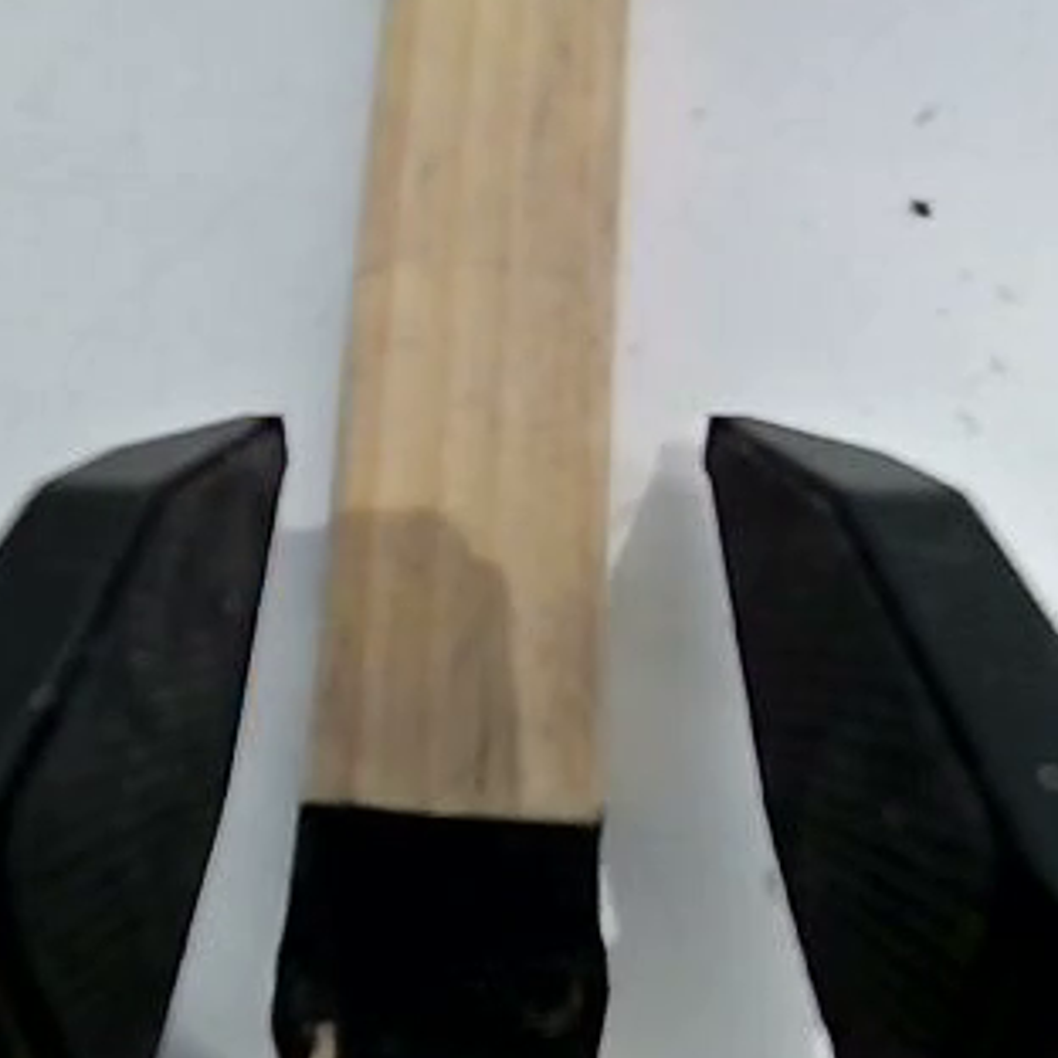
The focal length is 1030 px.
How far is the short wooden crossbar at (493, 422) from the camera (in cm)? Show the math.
True size ≈ 2.7 cm
Edge pixels: (341, 417), (609, 427)
Size in pixels = √((609 - 341)² + (427 - 417)²) = 268 px
Distance = focal length · true size / size in pixels = 1030 · 2.7 / 268 = 10.4 cm
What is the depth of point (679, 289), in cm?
11.5
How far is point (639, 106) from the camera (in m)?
0.121
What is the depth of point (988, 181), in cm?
11.2
